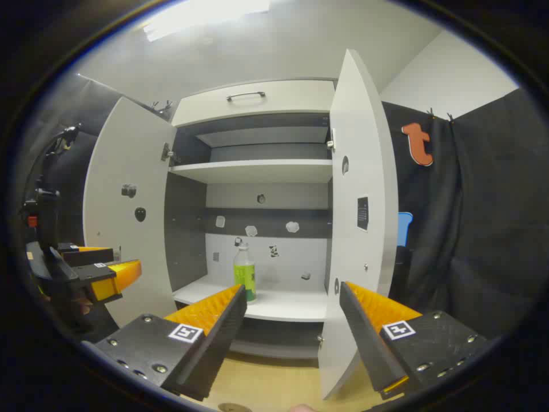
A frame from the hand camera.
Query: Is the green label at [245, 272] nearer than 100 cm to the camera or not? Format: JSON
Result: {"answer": true}
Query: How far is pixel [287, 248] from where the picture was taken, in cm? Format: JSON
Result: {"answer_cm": 71.7}
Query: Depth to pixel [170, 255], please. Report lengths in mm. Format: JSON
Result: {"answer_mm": 501}
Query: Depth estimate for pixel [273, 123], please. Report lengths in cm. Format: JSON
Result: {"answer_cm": 51.5}
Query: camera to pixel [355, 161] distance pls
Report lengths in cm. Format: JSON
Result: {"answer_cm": 23.0}
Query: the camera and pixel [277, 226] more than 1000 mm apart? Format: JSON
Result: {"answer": false}
